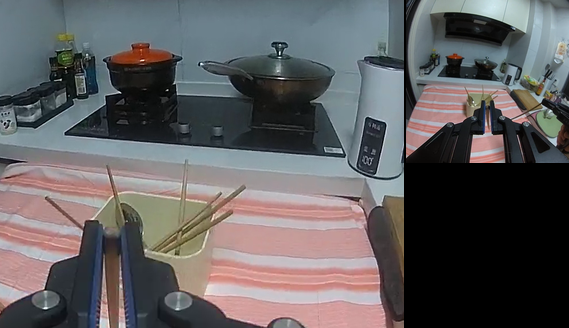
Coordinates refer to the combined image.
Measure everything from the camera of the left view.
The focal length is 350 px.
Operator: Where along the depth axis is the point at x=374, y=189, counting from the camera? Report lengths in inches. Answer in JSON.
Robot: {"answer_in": 26.6}
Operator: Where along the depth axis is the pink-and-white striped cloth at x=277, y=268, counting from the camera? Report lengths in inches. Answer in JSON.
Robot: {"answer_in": 22.2}
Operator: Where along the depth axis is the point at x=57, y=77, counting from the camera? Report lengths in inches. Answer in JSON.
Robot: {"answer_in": 47.1}
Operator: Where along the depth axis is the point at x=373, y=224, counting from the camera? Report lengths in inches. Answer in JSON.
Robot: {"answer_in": 23.5}
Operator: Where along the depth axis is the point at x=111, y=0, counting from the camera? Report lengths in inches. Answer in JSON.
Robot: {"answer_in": 47.9}
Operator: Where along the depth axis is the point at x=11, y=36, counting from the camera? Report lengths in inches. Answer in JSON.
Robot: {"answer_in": 38.0}
